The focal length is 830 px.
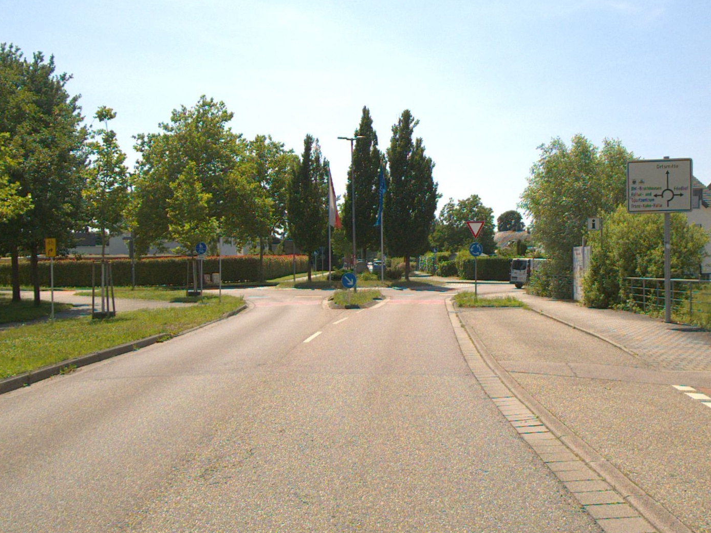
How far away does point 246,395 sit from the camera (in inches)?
392

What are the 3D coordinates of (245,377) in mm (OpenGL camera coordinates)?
(-1516, -1467, -11579)

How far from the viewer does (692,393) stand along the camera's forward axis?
10487mm

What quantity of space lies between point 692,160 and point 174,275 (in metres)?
64.4

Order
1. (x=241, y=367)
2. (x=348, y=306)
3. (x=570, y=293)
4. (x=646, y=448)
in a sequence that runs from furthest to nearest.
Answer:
(x=570, y=293) > (x=348, y=306) > (x=241, y=367) > (x=646, y=448)

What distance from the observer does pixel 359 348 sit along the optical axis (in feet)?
51.8

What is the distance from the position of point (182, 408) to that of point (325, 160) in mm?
50996

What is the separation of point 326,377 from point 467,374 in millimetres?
2146

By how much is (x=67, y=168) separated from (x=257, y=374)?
93.8 feet

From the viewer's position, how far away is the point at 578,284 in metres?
32.3

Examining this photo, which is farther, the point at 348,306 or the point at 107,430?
the point at 348,306

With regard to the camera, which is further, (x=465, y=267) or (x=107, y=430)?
(x=465, y=267)

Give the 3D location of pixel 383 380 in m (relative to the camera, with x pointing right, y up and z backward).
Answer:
(0.38, -1.48, -11.32)

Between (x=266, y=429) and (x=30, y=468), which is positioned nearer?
(x=30, y=468)

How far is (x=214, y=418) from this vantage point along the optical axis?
8555mm

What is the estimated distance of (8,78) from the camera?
36.5 m

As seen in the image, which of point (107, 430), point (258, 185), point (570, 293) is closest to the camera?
point (107, 430)

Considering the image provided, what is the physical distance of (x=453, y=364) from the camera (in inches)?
523

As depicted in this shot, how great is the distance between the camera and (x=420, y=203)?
187ft

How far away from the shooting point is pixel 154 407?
9.51 metres

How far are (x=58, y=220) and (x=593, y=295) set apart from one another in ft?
76.8

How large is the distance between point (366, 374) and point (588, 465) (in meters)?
5.76

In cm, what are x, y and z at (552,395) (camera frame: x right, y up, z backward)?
(238, -149, -995)
